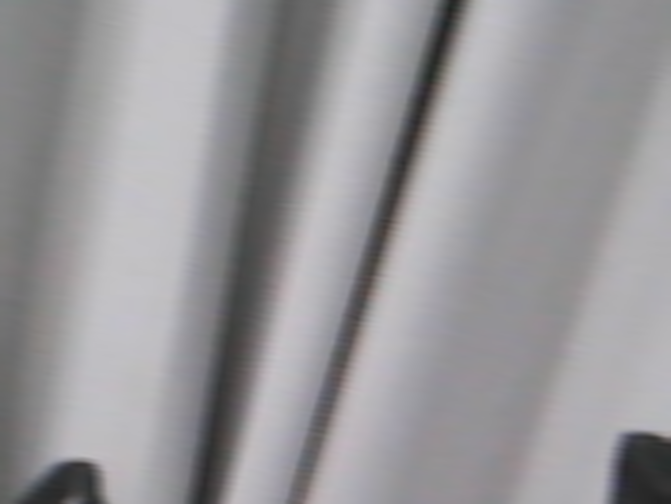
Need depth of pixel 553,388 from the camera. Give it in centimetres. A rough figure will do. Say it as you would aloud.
sixty-eight centimetres
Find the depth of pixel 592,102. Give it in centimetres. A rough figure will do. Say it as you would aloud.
sixty-one centimetres
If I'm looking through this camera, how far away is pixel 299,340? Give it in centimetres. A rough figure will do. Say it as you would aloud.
sixty-three centimetres
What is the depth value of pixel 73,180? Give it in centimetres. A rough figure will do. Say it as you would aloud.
sixty-six centimetres
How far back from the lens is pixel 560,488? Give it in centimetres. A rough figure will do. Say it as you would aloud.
sixty-nine centimetres
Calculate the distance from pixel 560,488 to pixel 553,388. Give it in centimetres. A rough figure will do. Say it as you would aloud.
six centimetres
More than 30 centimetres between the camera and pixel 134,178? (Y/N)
Y
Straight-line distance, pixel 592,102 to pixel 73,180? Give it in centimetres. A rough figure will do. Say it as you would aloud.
twenty-eight centimetres
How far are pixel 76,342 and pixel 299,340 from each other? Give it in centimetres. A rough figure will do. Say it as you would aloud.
thirteen centimetres
